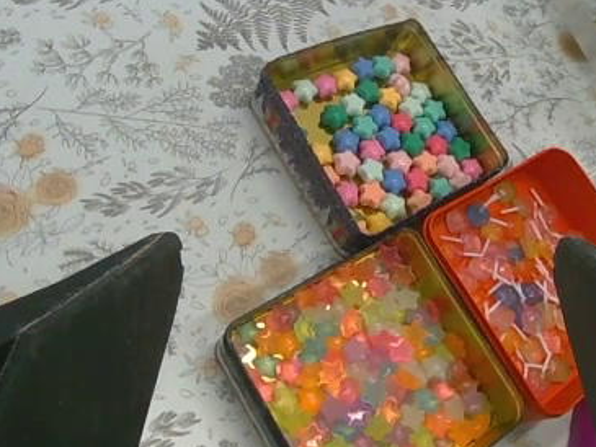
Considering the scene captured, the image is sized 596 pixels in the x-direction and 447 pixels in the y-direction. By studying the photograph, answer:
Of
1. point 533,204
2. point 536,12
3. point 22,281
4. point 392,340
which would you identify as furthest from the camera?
point 536,12

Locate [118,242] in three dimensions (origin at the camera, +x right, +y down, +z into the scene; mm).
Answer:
(-132, 13, 495)

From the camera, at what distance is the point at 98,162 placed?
513mm

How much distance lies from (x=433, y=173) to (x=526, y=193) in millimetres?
105

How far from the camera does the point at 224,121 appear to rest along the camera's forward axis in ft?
1.817

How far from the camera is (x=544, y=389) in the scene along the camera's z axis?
532mm

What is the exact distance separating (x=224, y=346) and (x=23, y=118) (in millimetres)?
239

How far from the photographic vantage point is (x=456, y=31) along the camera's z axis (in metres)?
0.665

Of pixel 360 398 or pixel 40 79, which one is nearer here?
pixel 360 398

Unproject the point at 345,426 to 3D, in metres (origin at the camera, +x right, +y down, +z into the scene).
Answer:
(0.035, 0.147, 0.476)

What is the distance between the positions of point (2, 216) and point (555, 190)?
1.559 feet

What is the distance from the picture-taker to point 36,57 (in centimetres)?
53.1

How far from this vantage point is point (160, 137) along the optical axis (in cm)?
53.3

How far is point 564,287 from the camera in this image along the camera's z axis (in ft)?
0.452

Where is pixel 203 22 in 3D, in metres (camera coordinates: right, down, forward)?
(-0.086, -0.184, 0.584)

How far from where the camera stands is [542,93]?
0.667 meters

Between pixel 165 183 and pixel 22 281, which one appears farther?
pixel 165 183

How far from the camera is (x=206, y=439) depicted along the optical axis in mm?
462

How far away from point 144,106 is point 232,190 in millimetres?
101

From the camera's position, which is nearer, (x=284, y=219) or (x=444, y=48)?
(x=284, y=219)

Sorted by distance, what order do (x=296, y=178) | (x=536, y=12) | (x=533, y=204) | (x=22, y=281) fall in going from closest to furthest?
(x=22, y=281), (x=296, y=178), (x=533, y=204), (x=536, y=12)

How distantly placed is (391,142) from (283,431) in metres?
0.265

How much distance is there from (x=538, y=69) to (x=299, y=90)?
0.293 metres
